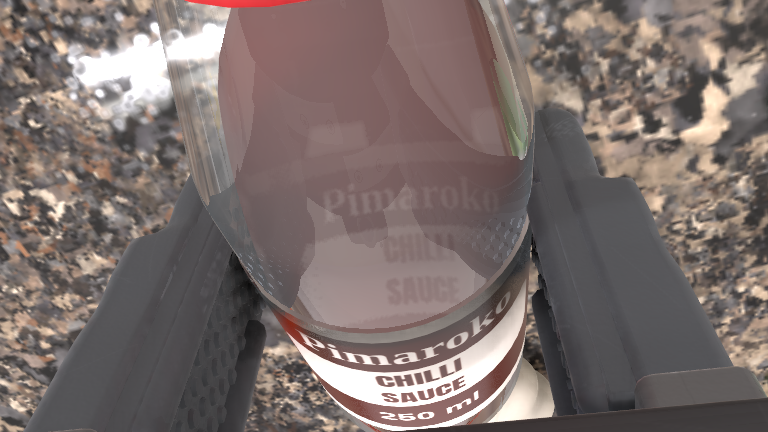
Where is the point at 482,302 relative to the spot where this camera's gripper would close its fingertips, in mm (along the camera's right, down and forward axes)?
(15, 20, -32)

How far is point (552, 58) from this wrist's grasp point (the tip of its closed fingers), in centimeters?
12.2

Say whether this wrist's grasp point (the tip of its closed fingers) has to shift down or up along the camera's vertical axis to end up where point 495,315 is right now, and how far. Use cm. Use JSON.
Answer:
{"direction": "down", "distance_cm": 2.3}

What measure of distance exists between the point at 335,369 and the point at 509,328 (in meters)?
0.035

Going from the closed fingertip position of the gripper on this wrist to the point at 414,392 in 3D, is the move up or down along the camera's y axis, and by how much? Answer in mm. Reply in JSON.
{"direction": "down", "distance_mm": 40}

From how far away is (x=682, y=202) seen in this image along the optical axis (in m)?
0.279

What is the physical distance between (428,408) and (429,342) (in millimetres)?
36

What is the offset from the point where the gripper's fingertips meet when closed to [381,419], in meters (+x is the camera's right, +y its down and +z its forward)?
(-0.002, 0.051, 0.010)

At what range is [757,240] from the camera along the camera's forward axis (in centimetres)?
28.7

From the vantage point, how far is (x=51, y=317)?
327 mm

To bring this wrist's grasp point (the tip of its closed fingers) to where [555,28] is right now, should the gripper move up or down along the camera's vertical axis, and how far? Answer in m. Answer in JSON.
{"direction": "up", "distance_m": 0.057}

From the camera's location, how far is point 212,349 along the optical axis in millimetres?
115

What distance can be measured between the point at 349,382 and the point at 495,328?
0.102ft

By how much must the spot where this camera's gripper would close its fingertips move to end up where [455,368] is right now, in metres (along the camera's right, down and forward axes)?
(0.012, 0.034, -0.014)

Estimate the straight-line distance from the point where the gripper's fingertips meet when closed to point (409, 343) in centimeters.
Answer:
4.1

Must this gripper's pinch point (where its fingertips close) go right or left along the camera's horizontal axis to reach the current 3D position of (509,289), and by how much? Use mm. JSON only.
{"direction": "right", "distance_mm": 21}

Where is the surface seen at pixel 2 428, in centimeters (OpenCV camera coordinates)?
(-19.2, 10.7, 37.1)

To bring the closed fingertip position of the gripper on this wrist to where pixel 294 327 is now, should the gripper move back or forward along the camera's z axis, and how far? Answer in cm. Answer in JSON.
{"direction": "back", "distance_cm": 2.5}

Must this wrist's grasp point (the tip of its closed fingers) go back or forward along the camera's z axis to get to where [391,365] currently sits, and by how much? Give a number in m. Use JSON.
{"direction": "back", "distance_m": 0.023}

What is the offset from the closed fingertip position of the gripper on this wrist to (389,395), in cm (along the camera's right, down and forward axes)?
(0.0, 4.1, -0.7)
